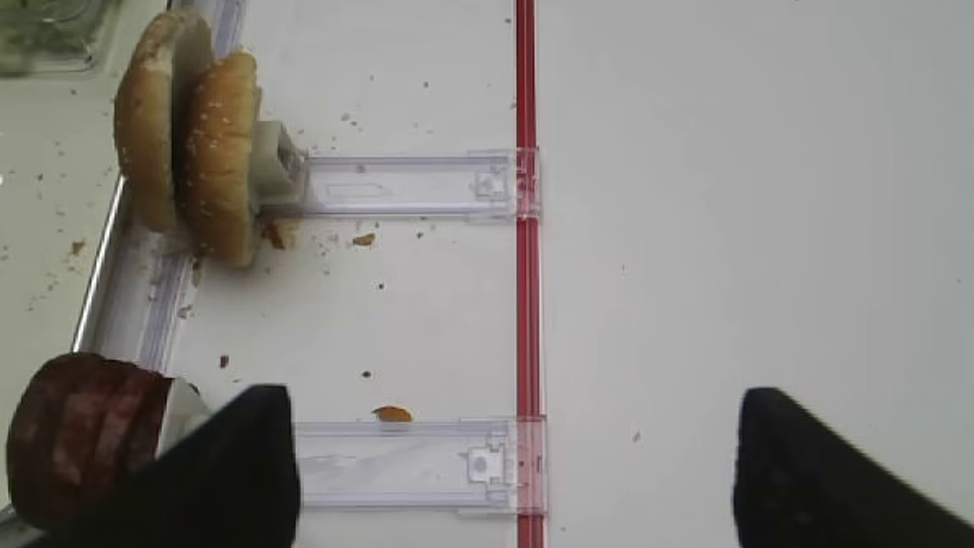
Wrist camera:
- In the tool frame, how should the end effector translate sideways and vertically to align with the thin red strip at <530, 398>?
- 0.007 m to the right, 0.119 m down
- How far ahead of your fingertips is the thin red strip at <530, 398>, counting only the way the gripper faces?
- 0.191 m
